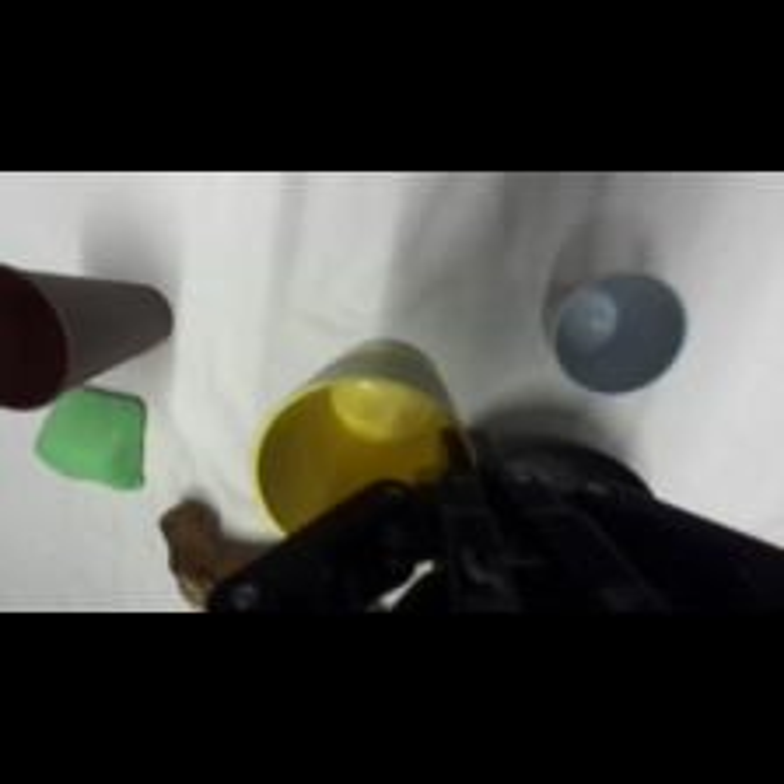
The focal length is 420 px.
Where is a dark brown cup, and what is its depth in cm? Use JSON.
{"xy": [78, 330], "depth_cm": 26.0}
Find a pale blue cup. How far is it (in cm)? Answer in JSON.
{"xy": [617, 330], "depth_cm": 32.1}
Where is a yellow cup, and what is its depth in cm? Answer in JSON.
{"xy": [351, 446], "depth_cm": 20.5}
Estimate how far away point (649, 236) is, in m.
0.31
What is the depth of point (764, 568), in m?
0.09
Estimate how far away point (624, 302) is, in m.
0.31
